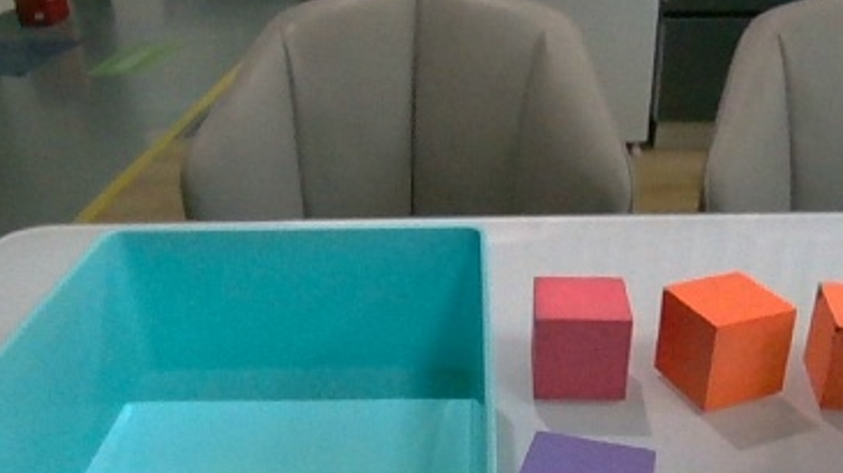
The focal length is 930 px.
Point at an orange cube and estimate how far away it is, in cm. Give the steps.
Location: (724, 342)
Edge pixels: (716, 406), (733, 273)
Size in the image = sqrt((733 - 716)^2 + (406 - 273)^2) = 134 px
Actual size ≈ 8.5 cm
Depth = focal length * actual size / size in the image = 930 * 8.5 / 134 = 59.0 cm
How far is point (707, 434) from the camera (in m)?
0.549
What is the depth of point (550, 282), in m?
0.582
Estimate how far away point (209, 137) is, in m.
0.984
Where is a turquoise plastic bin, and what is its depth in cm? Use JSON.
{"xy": [257, 404], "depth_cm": 57.8}
